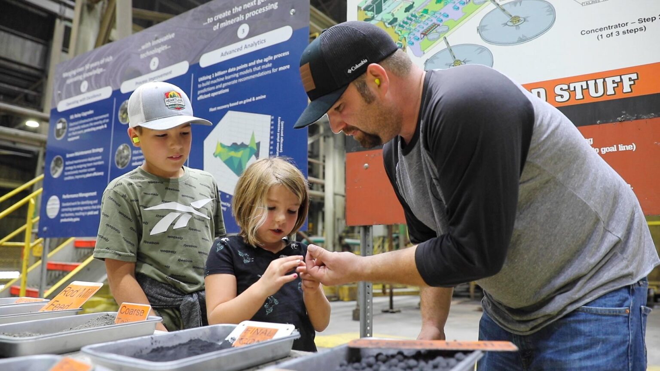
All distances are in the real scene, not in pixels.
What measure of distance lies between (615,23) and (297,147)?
1.33 metres

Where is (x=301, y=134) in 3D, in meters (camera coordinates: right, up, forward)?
(-0.13, 0.24, 2.11)

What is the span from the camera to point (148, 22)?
9797 millimetres

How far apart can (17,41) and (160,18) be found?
4460 mm

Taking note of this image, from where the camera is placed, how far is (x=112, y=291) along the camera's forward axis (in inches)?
51.8

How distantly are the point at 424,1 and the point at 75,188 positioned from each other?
277cm

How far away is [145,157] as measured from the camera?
1.46 meters

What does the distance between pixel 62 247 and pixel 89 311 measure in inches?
102

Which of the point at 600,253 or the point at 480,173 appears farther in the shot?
the point at 600,253

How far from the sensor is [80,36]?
4652 millimetres

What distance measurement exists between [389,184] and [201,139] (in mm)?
1201

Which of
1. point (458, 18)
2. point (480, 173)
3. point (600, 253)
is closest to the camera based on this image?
point (480, 173)

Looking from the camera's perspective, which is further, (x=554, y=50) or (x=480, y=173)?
(x=554, y=50)

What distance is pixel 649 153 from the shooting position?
57.9 inches

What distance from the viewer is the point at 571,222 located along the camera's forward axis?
2.89 ft

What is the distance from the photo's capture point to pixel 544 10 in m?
1.67

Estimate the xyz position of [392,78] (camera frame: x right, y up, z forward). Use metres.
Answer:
(0.13, 0.22, 0.92)

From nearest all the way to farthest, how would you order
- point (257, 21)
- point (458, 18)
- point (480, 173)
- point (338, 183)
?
point (480, 173), point (458, 18), point (257, 21), point (338, 183)

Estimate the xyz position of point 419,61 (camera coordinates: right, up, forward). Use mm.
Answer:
(382, 529, 1902)

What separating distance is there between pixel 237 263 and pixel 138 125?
1.80 ft

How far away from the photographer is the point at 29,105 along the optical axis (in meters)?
9.56

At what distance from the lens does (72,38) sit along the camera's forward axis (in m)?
4.66

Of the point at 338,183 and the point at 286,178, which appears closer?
the point at 286,178
